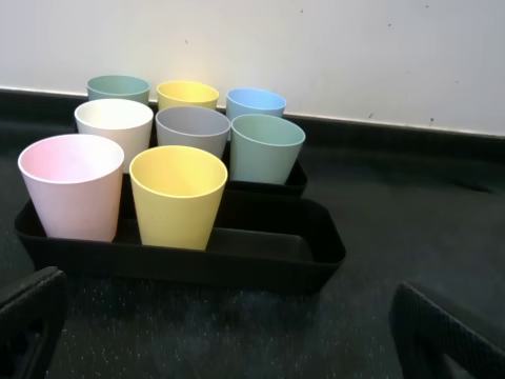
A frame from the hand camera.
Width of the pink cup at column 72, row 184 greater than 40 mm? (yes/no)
Yes
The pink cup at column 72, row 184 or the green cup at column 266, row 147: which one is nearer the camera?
The pink cup
